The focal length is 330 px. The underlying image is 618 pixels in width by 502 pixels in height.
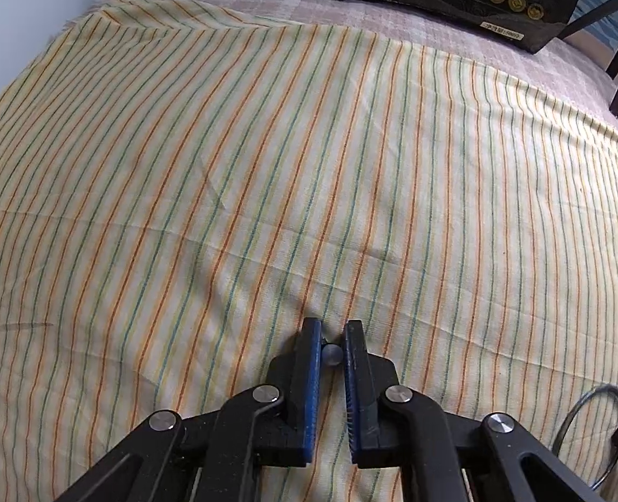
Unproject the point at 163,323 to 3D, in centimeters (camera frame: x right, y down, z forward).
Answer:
(-5.7, 2.8, 12.0)

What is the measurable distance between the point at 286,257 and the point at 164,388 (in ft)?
0.24

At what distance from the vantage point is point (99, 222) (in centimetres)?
12.8

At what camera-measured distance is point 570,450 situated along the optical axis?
0.11m

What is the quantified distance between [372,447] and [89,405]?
0.376 feet

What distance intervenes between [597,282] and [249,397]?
7.90 inches

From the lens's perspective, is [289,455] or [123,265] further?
[123,265]

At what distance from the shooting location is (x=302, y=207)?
140mm

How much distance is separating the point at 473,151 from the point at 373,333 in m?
0.12

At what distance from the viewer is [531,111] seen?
183 millimetres

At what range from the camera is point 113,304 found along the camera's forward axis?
11.9cm

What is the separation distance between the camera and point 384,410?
75mm

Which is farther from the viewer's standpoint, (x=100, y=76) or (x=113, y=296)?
(x=100, y=76)

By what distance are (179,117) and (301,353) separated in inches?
4.99

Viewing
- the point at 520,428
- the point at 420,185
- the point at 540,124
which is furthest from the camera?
the point at 540,124

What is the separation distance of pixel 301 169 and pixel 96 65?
0.16 m

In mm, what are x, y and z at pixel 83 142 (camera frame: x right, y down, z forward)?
(-120, -56, 140)

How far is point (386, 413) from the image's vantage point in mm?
74

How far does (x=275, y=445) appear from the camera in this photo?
0.07 meters

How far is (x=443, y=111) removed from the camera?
0.17 metres

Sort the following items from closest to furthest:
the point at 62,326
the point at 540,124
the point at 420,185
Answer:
1. the point at 62,326
2. the point at 420,185
3. the point at 540,124

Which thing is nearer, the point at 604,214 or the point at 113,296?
the point at 113,296

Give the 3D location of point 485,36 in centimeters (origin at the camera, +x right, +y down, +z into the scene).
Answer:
(15.1, -18.7, 21.6)
